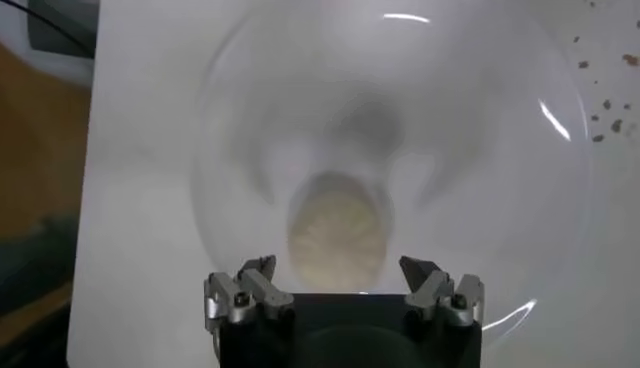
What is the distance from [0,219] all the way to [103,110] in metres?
1.162

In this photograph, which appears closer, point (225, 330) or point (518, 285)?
point (225, 330)

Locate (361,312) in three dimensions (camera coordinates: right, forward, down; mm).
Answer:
(18, 155, 58)

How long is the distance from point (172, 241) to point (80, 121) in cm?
100.8

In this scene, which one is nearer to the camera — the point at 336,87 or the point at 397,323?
the point at 397,323

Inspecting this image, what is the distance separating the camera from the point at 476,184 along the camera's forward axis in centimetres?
27.8

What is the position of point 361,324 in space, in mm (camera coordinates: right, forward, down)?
(17, 146, 60)

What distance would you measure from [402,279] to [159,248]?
8.15 inches

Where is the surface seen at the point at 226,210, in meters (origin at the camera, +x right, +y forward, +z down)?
(-0.080, 0.271, 0.018)

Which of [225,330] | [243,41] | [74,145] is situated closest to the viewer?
[225,330]

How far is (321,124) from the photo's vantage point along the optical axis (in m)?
0.272

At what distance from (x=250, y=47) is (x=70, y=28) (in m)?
0.780

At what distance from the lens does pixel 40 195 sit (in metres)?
1.043

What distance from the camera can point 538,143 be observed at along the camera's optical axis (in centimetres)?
27.1

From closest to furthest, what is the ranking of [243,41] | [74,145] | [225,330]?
[225,330] < [243,41] < [74,145]

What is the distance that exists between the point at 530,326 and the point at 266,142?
27.8cm

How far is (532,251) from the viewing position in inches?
11.15

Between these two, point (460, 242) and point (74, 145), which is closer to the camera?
point (460, 242)

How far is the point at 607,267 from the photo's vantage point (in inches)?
11.30

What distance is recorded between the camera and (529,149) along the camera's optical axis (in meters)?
0.273

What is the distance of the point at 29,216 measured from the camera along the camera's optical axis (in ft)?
3.436

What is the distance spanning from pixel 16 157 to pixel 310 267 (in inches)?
48.32

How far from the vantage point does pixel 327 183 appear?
0.276 m
